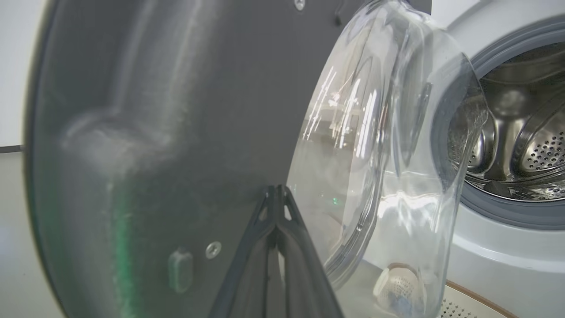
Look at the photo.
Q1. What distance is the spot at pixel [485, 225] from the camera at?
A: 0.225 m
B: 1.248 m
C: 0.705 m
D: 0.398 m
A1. D

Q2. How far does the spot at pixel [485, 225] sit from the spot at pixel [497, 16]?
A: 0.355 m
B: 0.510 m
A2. A

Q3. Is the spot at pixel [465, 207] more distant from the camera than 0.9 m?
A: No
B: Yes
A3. A

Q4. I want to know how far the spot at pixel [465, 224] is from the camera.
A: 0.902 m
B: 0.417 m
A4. B

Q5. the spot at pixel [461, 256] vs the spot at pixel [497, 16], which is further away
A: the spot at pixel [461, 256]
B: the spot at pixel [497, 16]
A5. A

